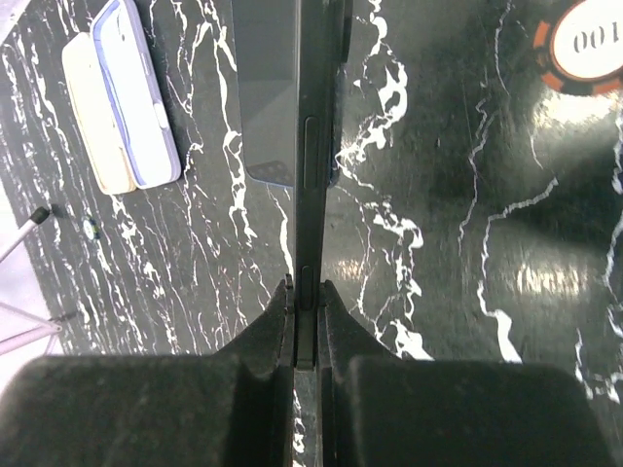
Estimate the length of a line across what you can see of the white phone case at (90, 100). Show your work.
True span ~ 15.5 cm
Opposite edges: (72, 41), (118, 192)
Span in the image = sqrt((118 - 72)**2 + (192 - 41)**2) = 158 px
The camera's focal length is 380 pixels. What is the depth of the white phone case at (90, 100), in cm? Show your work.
Depth = focal length * true span / span in the image = 380 * 15.5 / 158 = 37.3 cm
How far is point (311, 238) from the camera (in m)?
0.099
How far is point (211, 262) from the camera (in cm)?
34.2
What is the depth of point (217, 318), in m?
0.363
